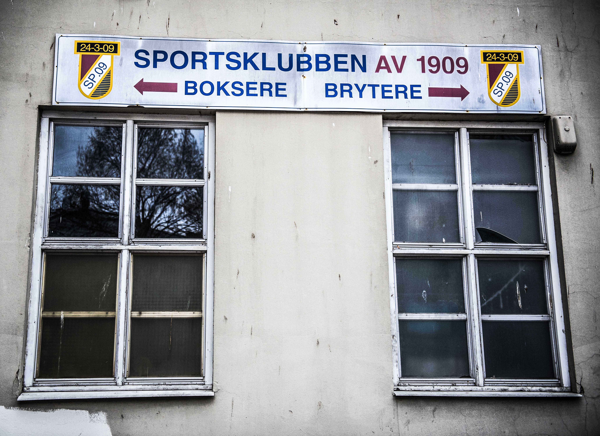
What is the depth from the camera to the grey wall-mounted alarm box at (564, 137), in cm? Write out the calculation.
Opposite edges: (559, 115), (567, 154)
Actual size parallel to the image plane ≈ 30.7 cm
Size in the image = √((567 - 559)² + (154 - 115)²) = 40 px
Focal length ≈ 450 px
Depth = focal length × actual size / size in the image = 450 × 30.7 / 40 = 345.4 cm
